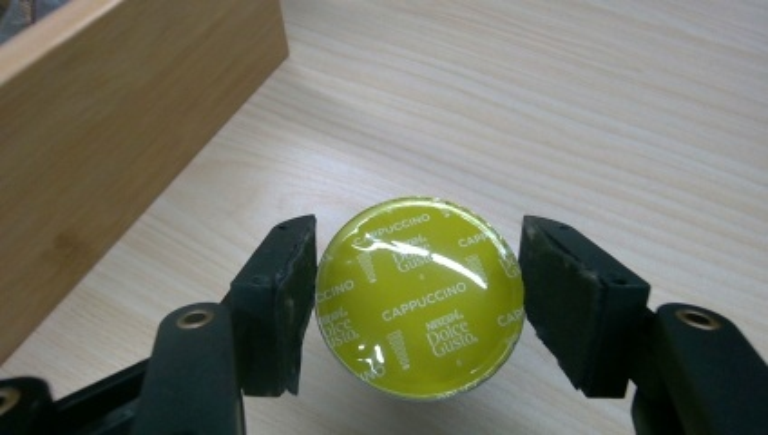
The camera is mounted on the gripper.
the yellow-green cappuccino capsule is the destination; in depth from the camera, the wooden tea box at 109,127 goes closer
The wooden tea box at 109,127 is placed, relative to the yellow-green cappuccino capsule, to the left in this shot.
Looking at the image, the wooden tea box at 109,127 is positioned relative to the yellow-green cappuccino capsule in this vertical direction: up.
